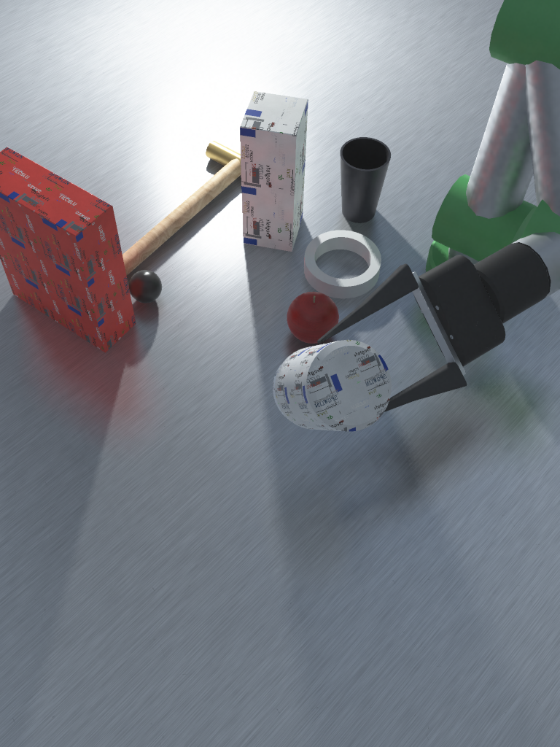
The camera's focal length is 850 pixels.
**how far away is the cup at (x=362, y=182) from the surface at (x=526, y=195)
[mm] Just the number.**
274

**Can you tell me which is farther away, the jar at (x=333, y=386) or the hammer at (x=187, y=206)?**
hammer

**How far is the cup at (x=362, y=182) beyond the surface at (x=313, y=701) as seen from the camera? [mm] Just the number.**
307

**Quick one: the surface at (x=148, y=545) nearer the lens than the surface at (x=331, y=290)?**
yes

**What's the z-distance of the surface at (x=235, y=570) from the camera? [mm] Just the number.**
904

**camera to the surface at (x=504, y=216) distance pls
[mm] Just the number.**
1025

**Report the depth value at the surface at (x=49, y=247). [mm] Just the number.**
957

